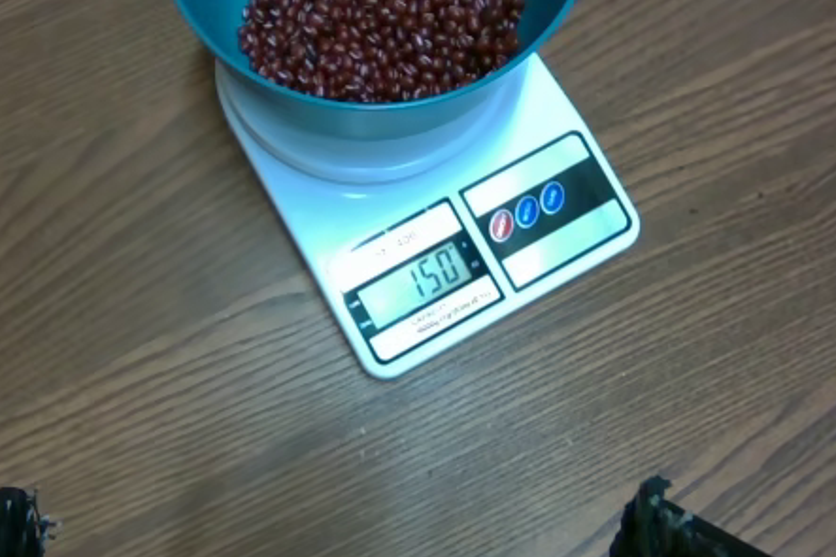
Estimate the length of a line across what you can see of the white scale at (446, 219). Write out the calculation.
Physical size ~ 15.2 cm
Opposite edges: (289, 230), (557, 83)
Apparent size = sqrt((557 - 289)**2 + (230 - 83)**2) = 306 px
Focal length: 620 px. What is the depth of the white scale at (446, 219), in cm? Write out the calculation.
Depth = focal length * physical size / apparent size = 620 * 15.2 / 306 = 30.8 cm
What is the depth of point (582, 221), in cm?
29.4
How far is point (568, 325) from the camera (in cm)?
30.1
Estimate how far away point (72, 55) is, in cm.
34.0
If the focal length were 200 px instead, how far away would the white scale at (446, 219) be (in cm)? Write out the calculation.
Depth = focal length * physical size / apparent size = 200 * 15.2 / 306 = 9.9 cm
